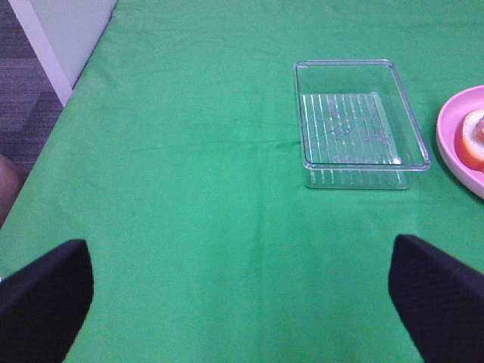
the slice depth along approach from the gripper tips - 33.3 cm
the slice offset left or right of the jaws - 28.2 cm right
